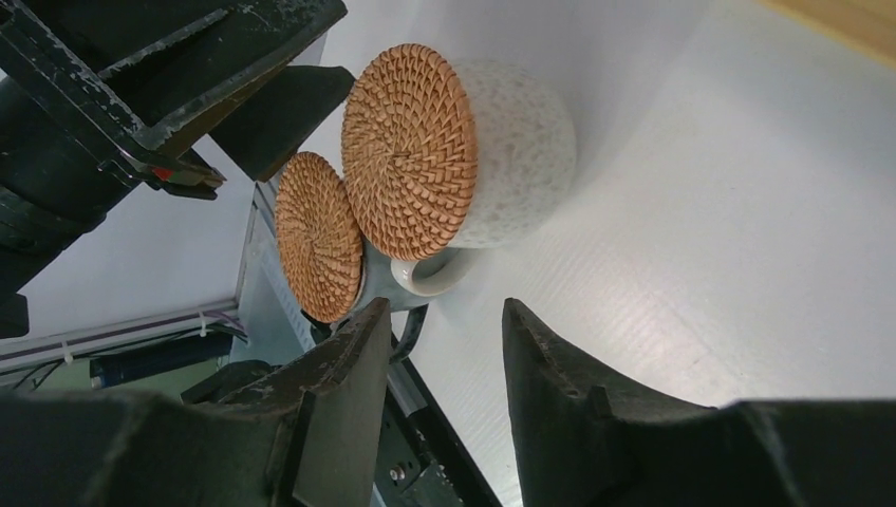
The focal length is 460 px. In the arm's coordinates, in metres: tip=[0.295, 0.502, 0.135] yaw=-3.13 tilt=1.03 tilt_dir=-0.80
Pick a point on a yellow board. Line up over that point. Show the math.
Yellow board: pixel (866, 31)
Going straight down, the gripper lands at: (630, 252)
Error right in the image ≈ 0.077 m
Error up in the image ≈ 0.090 m
Image right, in the arm's axes = (cos(yaw), sin(yaw)) = (cos(-3.13), sin(-3.13)) = (-1.000, -0.012)
Image up, in the arm's axes = (-sin(yaw), cos(yaw)) = (0.012, -1.000)
Move = error right * image right + error up * image up = 0.077 * (-1.000, -0.012) + 0.090 * (0.012, -1.000) = (-0.076, -0.091) m
Target = tip + move = (0.295, 0.502) + (-0.076, -0.091) = (0.219, 0.411) m
Length of the move = sqrt((-0.076)^2 + (-0.091)^2) = 0.119 m
Lined up to begin with (within 0.02 m)? 0.119 >= 0.02, so no
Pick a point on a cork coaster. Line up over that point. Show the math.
Cork coaster: pixel (409, 132)
Going straight down, the gripper lands at: (630, 252)
Error right in the image ≈ -0.058 m
Error up in the image ≈ 0.058 m
Image right, in the arm's axes = (cos(yaw), sin(yaw)) = (cos(-3.13), sin(-3.13)) = (-1.000, -0.012)
Image up, in the arm's axes = (-sin(yaw), cos(yaw)) = (0.012, -1.000)
Move = error right * image right + error up * image up = -0.058 * (-1.000, -0.012) + 0.058 * (0.012, -1.000) = (0.059, -0.057) m
Target = tip + move = (0.295, 0.502) + (0.059, -0.057) = (0.354, 0.445) m
Length of the move = sqrt(0.059^2 + (-0.057)^2) = 0.082 m
Lined up to begin with (within 0.02 m)? 0.082 >= 0.02, so no
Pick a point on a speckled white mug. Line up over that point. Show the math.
Speckled white mug: pixel (521, 115)
Going straight down, the gripper lands at: (630, 252)
Error right in the image ≈ -0.024 m
Error up in the image ≈ 0.064 m
Image right, in the arm's axes = (cos(yaw), sin(yaw)) = (cos(-3.13), sin(-3.13)) = (-1.000, -0.012)
Image up, in the arm's axes = (-sin(yaw), cos(yaw)) = (0.012, -1.000)
Move = error right * image right + error up * image up = -0.024 * (-1.000, -0.012) + 0.064 * (0.012, -1.000) = (0.025, -0.064) m
Target = tip + move = (0.295, 0.502) + (0.025, -0.064) = (0.320, 0.438) m
Length of the move = sqrt(0.025^2 + (-0.064)^2) = 0.069 m
Lined up to begin with (within 0.02 m)? 0.069 >= 0.02, so no
